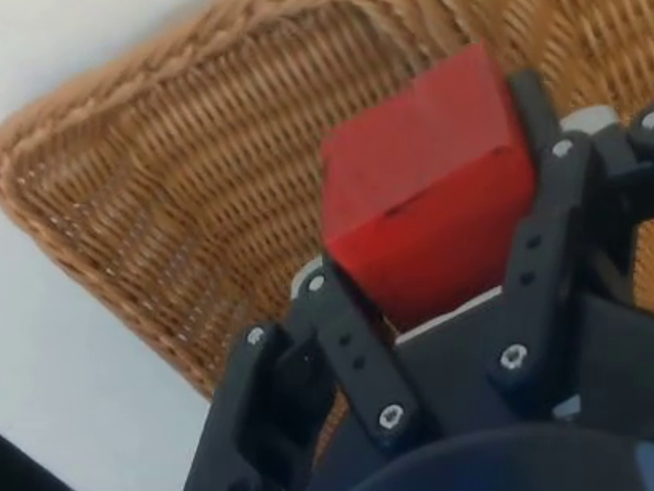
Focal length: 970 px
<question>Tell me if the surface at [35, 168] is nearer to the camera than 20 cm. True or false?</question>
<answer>False</answer>
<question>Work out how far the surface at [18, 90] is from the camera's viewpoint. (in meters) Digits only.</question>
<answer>0.444</answer>
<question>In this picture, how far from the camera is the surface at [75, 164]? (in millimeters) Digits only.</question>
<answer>422</answer>
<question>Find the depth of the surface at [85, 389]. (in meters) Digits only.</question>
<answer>0.592</answer>
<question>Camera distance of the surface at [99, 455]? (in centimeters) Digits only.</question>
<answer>63.8</answer>
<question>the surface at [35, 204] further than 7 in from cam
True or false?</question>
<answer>True</answer>
